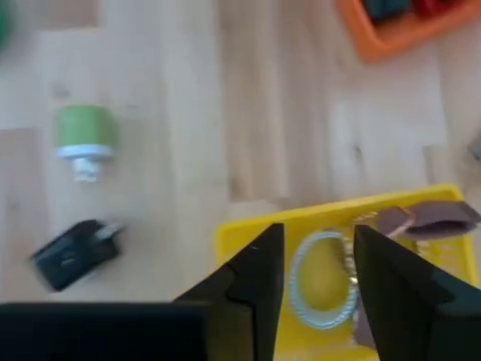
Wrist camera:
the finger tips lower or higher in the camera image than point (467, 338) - higher
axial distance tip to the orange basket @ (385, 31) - 7.5 inches
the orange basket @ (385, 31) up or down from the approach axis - up
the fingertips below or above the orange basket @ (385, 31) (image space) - below
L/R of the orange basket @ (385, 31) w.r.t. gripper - right
